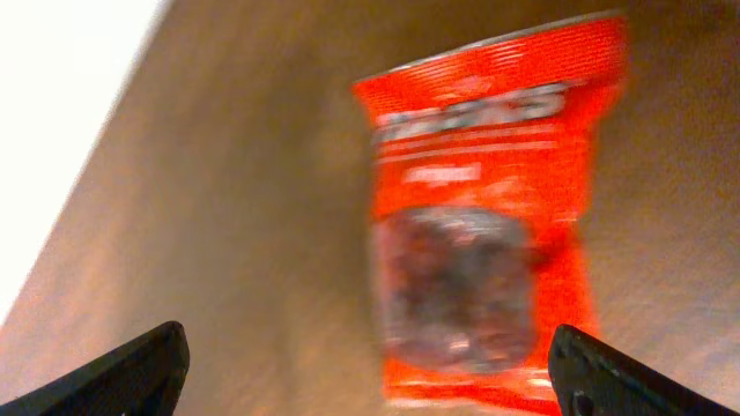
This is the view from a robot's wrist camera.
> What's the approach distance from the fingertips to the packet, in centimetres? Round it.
12
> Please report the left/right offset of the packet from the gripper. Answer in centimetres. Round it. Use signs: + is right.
6
